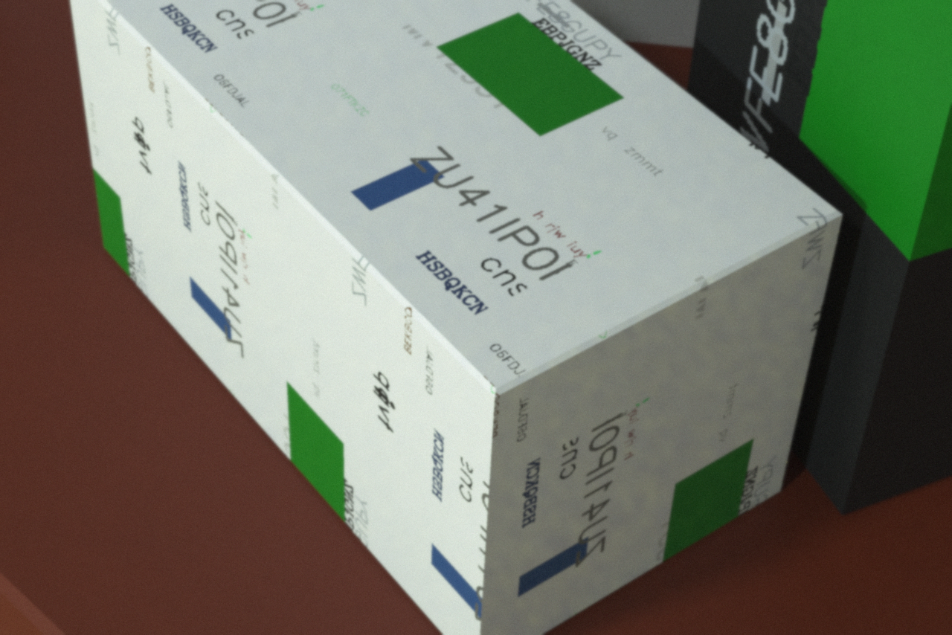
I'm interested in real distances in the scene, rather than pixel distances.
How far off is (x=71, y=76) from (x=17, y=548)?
14.5 cm

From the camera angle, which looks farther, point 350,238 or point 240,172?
point 240,172

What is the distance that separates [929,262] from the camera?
33.4 cm

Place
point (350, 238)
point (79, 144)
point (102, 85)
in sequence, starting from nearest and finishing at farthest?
point (350, 238), point (102, 85), point (79, 144)

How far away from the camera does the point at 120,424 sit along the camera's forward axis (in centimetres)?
39.0

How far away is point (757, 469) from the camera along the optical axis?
1.216 ft

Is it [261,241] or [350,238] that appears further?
[261,241]

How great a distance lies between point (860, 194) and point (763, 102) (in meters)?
0.032

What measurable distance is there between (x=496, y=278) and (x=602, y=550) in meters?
0.063

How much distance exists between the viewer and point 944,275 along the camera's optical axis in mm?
338

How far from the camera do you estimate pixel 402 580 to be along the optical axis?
361 mm

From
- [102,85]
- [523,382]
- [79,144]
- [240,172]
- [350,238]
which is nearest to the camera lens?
[523,382]

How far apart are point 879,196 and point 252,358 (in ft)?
0.409

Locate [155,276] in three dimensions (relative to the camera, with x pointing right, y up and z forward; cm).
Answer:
(-6.7, 0.8, 40.6)

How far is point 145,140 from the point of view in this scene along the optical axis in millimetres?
377

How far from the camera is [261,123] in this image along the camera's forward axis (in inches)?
13.46

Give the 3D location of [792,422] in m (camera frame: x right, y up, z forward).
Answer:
(0.060, -0.020, 0.368)

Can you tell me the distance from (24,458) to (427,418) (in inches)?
4.01

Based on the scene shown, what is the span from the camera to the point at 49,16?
0.486m

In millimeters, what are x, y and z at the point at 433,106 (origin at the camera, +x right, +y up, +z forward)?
(-8, 38, 347)

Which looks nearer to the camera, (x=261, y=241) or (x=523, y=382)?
(x=523, y=382)

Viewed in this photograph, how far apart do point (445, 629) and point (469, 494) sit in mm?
43

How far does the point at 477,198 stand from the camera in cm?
32.9
